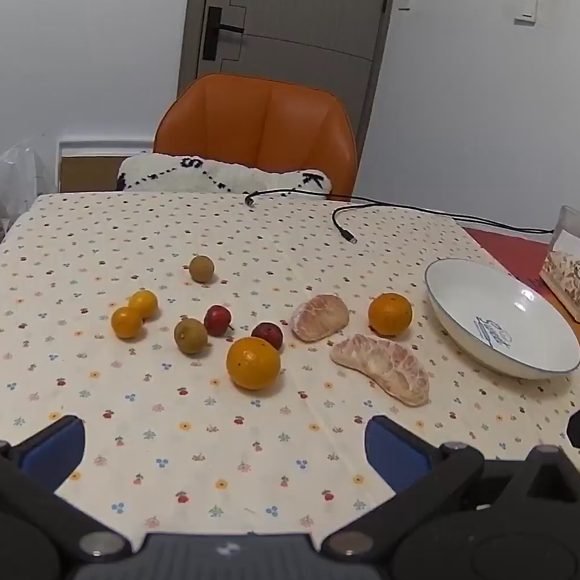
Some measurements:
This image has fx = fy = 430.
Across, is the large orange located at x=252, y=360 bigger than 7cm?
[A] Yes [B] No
[B]
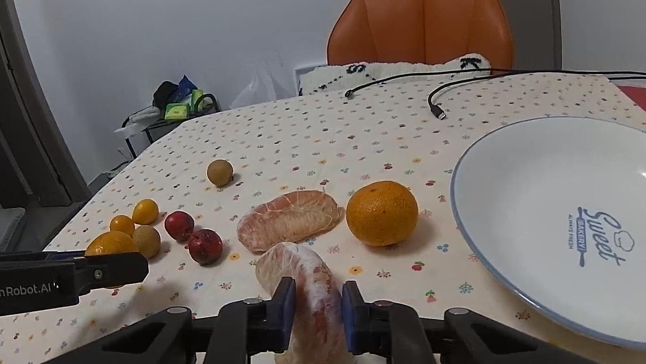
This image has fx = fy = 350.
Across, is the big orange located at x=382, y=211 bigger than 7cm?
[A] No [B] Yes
[A]
